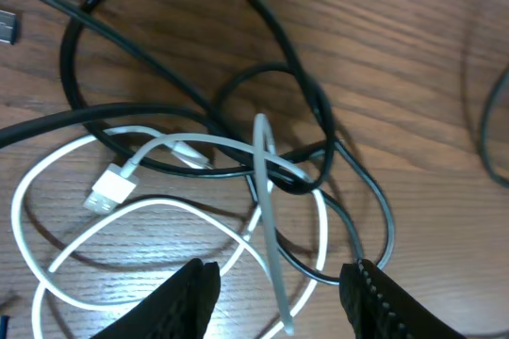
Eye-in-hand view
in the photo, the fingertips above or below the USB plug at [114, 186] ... Below.
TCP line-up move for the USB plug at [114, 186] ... Left 7 cm; up 1 cm.
